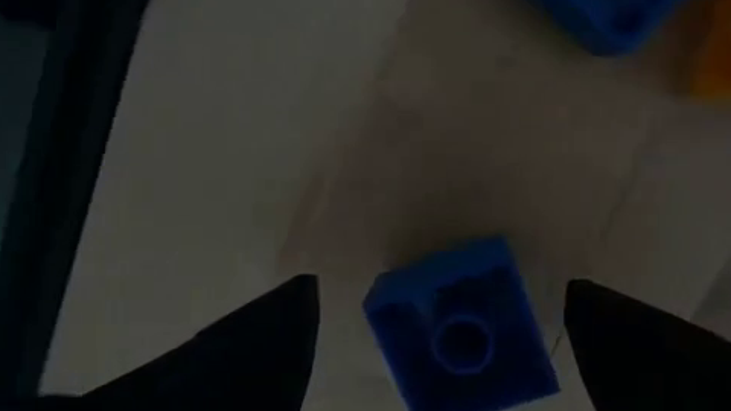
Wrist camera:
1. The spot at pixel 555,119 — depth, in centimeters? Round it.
About 11 centimeters.
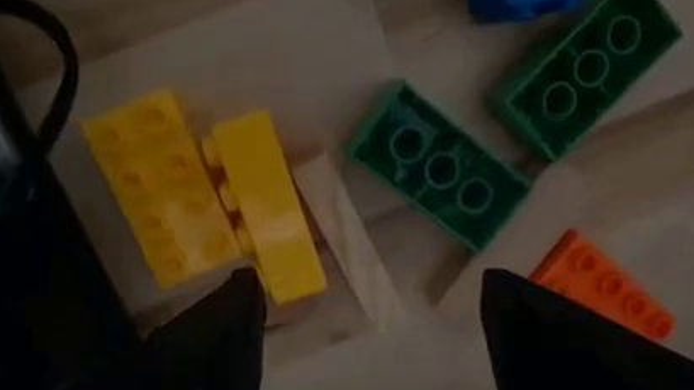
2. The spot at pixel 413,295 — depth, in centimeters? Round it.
About 23 centimeters.
